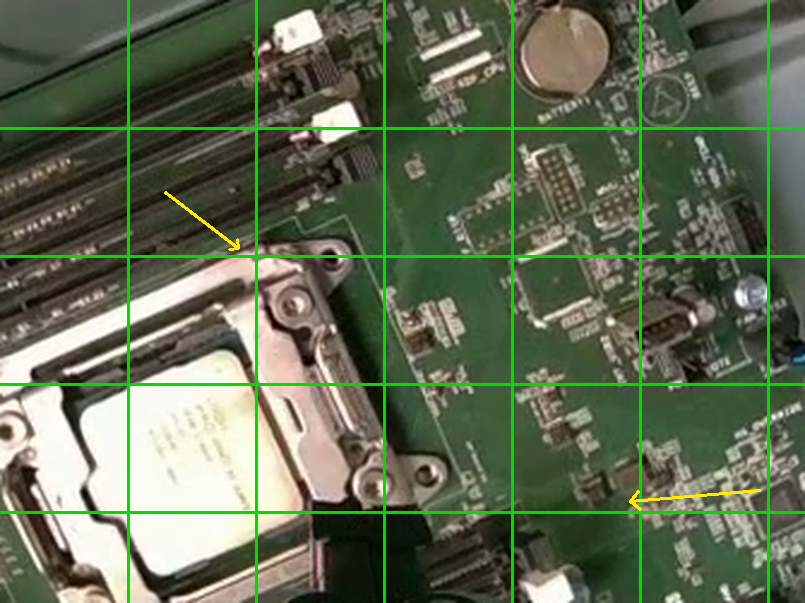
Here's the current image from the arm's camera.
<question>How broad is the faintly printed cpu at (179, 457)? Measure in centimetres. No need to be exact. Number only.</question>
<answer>4</answer>
